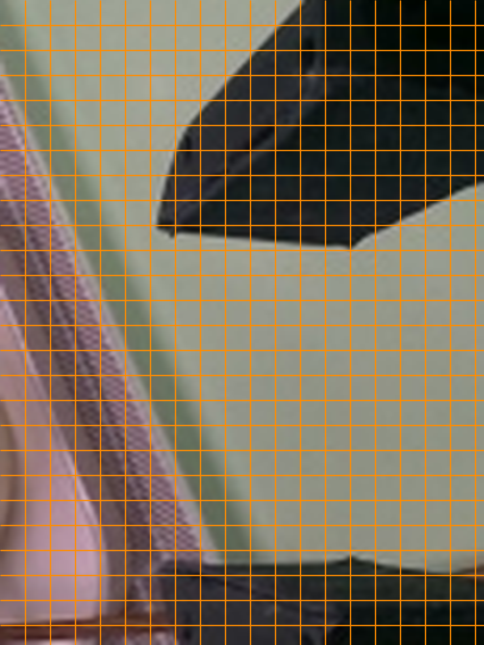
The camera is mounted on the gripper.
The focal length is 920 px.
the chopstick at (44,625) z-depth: 0.231 m.
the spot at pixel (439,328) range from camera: 0.196 m.
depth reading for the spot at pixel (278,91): 0.082 m.
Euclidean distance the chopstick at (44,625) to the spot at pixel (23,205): 0.124 m.
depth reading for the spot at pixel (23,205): 0.281 m.
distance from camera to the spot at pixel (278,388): 0.218 m.
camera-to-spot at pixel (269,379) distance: 0.220 m.
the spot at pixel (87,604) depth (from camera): 0.250 m.
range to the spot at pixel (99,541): 0.235 m.
